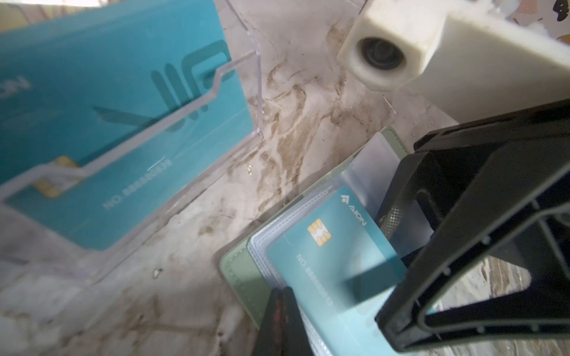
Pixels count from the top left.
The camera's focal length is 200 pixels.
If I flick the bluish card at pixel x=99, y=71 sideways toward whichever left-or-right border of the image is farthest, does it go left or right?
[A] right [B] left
A
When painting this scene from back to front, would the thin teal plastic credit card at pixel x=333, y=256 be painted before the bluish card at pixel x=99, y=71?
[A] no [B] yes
B
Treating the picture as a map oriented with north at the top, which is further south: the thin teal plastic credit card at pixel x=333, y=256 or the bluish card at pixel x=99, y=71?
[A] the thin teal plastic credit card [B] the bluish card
A
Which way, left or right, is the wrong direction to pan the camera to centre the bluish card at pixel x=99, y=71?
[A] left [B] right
B
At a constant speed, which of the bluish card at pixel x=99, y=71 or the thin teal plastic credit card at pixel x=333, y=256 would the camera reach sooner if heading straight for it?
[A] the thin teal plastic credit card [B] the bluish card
B
